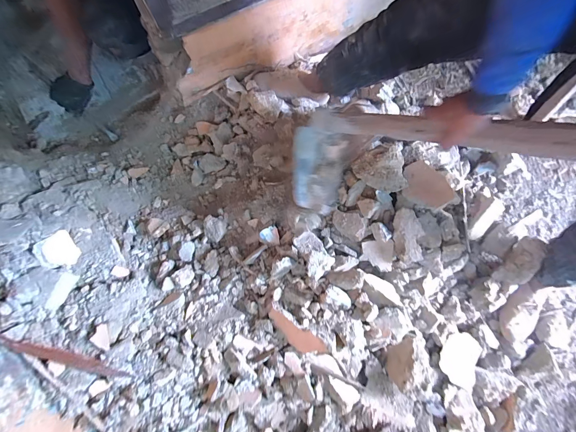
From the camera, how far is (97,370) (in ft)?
2.242

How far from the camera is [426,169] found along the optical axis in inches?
30.41

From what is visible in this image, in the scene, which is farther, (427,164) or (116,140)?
(116,140)

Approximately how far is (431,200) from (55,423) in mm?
1004

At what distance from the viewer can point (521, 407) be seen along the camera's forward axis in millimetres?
889

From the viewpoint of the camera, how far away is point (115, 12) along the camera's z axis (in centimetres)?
71.6

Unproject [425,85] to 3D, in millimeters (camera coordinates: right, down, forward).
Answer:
(536, -508, 1150)

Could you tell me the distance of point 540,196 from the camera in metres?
1.070

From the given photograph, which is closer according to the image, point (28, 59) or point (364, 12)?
point (364, 12)

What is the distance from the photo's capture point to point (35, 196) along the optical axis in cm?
83.7

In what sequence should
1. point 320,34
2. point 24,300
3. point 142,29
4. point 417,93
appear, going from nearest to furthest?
point 24,300 → point 142,29 → point 320,34 → point 417,93

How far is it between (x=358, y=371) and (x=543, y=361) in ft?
2.046

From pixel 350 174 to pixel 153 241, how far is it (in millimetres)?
644

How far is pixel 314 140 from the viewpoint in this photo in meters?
0.735

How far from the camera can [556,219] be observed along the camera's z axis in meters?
1.052

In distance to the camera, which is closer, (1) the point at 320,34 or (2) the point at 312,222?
(2) the point at 312,222

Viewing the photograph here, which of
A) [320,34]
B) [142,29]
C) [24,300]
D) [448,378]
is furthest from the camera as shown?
[320,34]

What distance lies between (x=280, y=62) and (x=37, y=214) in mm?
870

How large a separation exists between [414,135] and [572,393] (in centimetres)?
104.8

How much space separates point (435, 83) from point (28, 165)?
1435 mm

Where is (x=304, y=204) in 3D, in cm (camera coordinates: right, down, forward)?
(4.0, -2.8, 71.7)

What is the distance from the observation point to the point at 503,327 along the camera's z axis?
93.3 cm

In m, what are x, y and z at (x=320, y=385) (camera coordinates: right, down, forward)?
(0.085, 0.444, 0.769)
